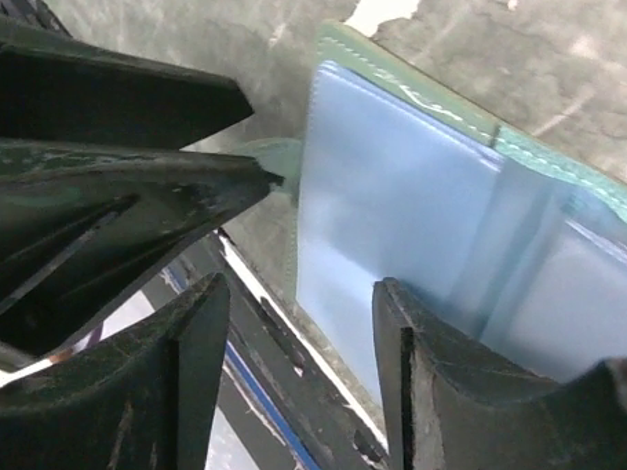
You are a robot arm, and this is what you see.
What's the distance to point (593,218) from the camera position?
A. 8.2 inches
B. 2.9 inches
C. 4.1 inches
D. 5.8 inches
C. 4.1 inches
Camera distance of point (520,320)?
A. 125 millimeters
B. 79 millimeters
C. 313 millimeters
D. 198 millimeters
A. 125 millimeters
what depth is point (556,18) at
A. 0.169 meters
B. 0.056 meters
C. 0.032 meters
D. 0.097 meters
D. 0.097 meters
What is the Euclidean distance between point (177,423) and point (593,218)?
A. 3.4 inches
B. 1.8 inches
A. 3.4 inches
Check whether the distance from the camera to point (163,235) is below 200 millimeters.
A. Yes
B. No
A. Yes
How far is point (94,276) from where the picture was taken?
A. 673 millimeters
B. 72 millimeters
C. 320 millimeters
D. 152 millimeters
D. 152 millimeters
